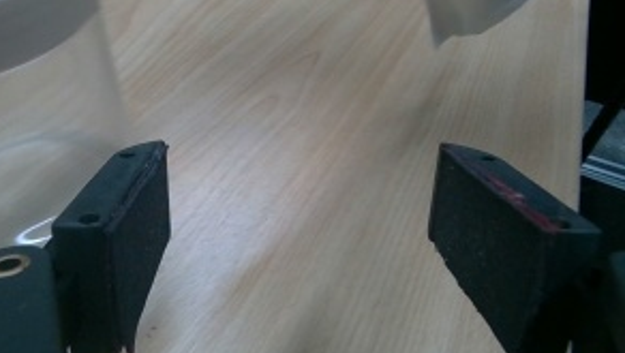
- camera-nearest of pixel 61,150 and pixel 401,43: pixel 61,150
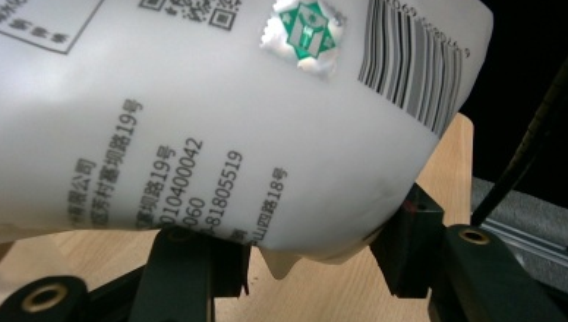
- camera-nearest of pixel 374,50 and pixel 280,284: pixel 374,50
